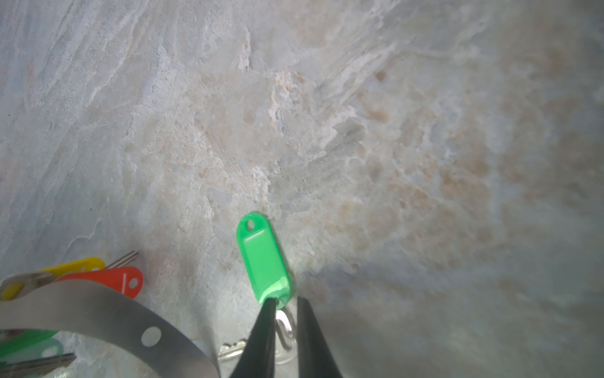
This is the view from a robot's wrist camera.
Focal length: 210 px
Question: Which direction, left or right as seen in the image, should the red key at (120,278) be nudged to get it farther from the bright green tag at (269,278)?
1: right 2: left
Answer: 2

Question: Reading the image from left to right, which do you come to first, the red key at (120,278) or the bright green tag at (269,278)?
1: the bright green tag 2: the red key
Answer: 2

